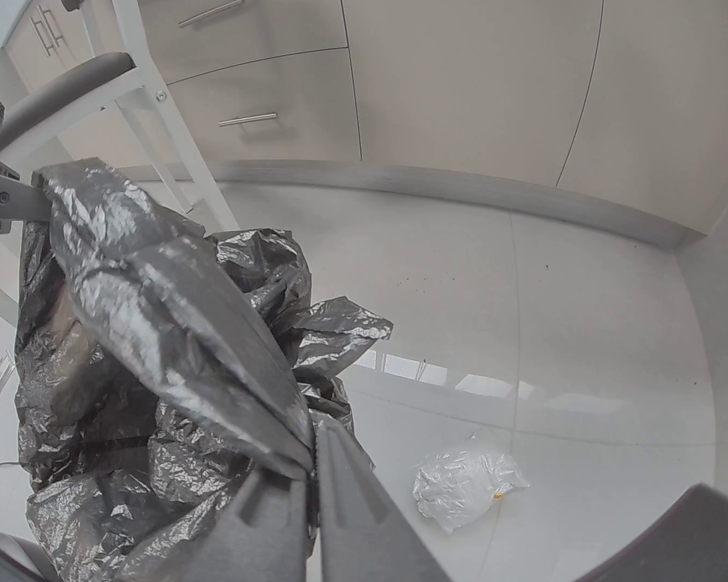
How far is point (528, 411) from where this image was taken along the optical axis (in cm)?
36.7

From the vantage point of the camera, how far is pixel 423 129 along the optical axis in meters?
0.450

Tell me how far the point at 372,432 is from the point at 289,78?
59.1cm

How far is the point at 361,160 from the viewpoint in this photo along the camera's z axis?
0.533m

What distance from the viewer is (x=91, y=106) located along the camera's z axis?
0.589 ft

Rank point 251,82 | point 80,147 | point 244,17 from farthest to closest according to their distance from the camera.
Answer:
point 80,147 → point 251,82 → point 244,17

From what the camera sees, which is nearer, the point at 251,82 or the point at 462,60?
the point at 462,60

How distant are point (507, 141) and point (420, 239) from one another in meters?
0.240

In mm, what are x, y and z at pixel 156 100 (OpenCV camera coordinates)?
(-255, -247, 246)

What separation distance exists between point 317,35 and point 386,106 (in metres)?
0.165

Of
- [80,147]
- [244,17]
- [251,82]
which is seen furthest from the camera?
[80,147]

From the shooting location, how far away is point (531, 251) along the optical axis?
528mm

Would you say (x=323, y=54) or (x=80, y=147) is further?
(x=80, y=147)

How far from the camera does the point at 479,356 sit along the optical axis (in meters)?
0.418

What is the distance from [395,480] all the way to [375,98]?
573mm

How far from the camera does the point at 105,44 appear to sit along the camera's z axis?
29.6 cm

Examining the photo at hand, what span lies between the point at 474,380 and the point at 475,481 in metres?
0.157

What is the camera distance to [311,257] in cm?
54.5

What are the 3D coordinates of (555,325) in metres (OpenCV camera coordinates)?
(0.323, 0.060, 0.438)

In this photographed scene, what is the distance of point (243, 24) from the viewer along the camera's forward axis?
0.326 metres

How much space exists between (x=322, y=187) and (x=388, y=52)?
0.376m

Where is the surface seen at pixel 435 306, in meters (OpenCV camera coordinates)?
(0.119, 0.026, 0.471)
